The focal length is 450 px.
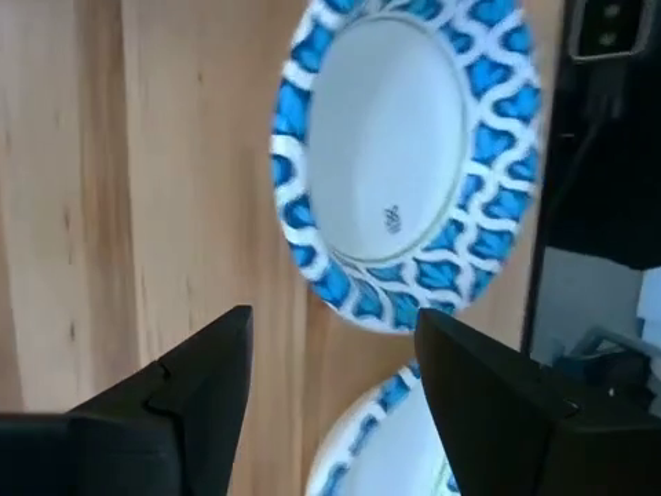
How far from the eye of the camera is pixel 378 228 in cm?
26.6

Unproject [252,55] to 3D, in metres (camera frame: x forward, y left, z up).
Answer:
(0.199, 0.035, 0.086)

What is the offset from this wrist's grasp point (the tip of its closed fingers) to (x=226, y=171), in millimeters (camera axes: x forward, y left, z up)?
(91, 50, 55)

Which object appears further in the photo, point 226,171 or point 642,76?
point 642,76

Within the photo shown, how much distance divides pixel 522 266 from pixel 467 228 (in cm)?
13.2

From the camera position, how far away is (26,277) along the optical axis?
0.517ft

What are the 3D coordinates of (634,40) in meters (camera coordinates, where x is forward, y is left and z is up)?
(0.319, -0.208, 0.143)

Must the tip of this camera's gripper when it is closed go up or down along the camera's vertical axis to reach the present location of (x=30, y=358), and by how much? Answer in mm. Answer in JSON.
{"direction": "down", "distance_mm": 23}

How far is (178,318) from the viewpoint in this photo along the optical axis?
199mm

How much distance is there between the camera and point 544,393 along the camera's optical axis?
0.218 ft

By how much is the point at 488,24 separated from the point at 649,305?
71.94 inches

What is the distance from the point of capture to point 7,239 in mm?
152

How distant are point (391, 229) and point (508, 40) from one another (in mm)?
120

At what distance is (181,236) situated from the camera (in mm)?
192

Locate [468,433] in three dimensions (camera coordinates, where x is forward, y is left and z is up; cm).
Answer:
(8.1, -2.5, -3.3)

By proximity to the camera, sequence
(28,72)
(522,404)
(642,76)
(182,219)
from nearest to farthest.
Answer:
(522,404) → (28,72) → (182,219) → (642,76)

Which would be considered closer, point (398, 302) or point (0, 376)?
point (0, 376)

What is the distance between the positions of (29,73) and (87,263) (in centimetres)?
7.1

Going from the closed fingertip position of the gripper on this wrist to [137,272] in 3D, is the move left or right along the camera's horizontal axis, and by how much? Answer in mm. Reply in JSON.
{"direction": "left", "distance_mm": 85}

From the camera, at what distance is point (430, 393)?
0.097 m

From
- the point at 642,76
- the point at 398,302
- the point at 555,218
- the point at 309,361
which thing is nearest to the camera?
the point at 398,302

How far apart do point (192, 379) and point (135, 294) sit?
5.22 inches

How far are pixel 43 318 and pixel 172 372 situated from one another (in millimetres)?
128

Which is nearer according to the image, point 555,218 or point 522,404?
point 522,404

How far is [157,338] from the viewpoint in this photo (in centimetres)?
19.5

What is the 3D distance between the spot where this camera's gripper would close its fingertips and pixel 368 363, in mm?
186

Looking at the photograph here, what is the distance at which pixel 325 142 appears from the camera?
0.229 metres
